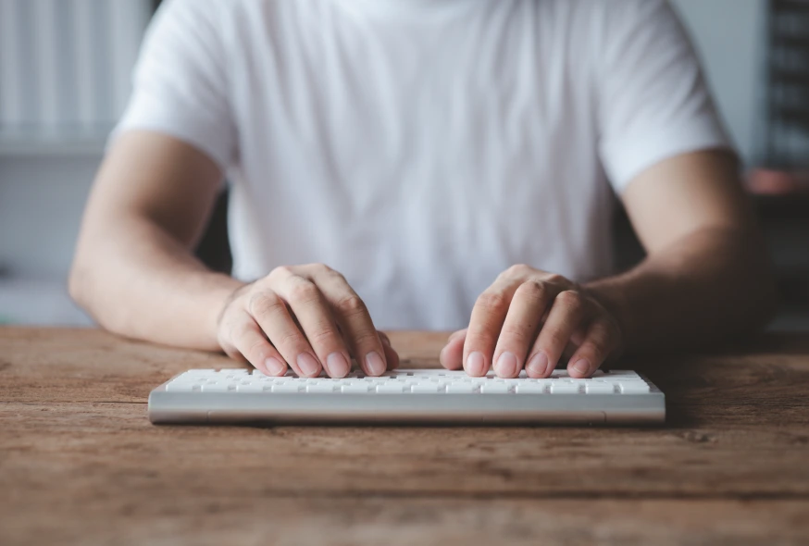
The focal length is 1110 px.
Judging by eye, the white keyboard is 60.4 centimetres from the camera.
The point at 596,366 lies at roughly 65.7 centimetres from the camera.
The camera is separated from the point at 267,350 by 67.4 centimetres.
